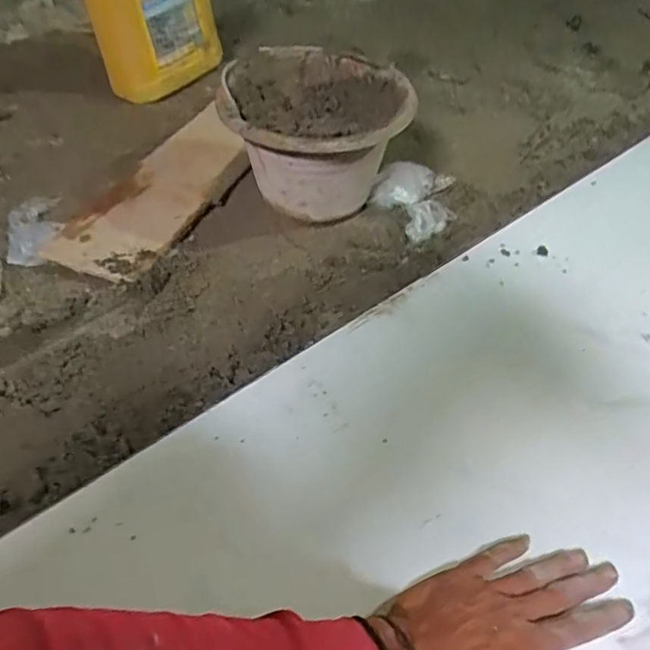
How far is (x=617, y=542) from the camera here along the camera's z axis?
47.8 cm

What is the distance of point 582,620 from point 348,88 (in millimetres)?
680

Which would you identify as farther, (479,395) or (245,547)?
(479,395)

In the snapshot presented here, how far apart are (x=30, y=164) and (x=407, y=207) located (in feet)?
2.08

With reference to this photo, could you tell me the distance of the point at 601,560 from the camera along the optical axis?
1.517ft

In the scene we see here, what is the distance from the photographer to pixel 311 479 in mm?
496

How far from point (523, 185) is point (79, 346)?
0.67 metres

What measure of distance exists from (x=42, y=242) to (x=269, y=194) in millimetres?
306

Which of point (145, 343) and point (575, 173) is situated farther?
point (575, 173)

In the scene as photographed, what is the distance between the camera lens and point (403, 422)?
1.778 ft

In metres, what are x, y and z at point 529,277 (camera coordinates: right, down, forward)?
(0.249, -0.058, 0.718)

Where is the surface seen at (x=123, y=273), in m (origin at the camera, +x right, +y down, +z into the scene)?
(-0.251, -0.065, 0.732)

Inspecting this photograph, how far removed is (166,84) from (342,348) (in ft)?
2.53

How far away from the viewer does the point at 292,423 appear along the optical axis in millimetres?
546

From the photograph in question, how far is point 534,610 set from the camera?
416 millimetres

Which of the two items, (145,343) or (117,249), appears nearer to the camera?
(145,343)

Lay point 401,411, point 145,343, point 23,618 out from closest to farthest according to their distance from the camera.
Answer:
point 23,618, point 401,411, point 145,343

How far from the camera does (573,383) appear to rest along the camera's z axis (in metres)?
0.59

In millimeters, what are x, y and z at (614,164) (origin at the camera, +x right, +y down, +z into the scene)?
(464, -258, 943)

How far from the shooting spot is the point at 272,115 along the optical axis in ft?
2.38

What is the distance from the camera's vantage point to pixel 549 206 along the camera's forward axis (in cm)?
84.1

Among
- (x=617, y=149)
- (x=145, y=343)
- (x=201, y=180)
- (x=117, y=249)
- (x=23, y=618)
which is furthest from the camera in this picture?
(x=617, y=149)

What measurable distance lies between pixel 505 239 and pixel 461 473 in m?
0.37
